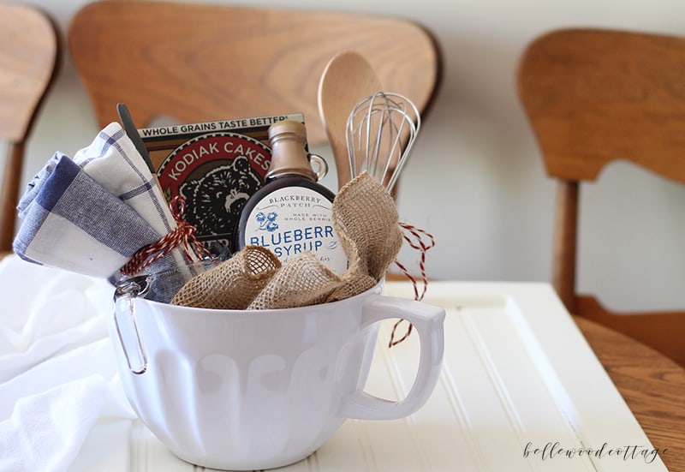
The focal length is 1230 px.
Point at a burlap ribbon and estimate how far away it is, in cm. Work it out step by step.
Location: (305, 270)
Edges: (176, 304), (397, 222)
Apparent size = √((397 - 176)² + (304 - 222)²) = 236 px
True size ≈ 18.1 cm
Distance from the camera = focal length · true size / apparent size = 1230 · 18.1 / 236 = 94.3 cm
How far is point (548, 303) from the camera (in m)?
1.413
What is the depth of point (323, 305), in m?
0.940
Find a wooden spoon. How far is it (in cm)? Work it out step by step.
Location: (342, 100)
Edges: (339, 188), (349, 50)
Apparent size = √((349 - 339)² + (188 - 50)²) = 138 px
True size ≈ 12.7 cm
Distance from the camera = focal length · true size / apparent size = 1230 · 12.7 / 138 = 113.2 cm
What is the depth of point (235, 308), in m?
0.948
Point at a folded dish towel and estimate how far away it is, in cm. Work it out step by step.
Location: (94, 208)
Edges: (14, 244), (157, 186)
Apparent size = √((157 - 14)² + (244 - 186)²) = 154 px
True size ≈ 12.0 cm
Distance from the camera = focal length · true size / apparent size = 1230 · 12.0 / 154 = 95.8 cm
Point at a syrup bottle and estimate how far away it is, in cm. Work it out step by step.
Location: (293, 204)
Edges: (279, 122), (300, 252)
Apparent size = √((300 - 279)² + (252 - 122)²) = 132 px
True size ≈ 11.0 cm
Distance from the camera = focal length · true size / apparent size = 1230 · 11.0 / 132 = 102.5 cm
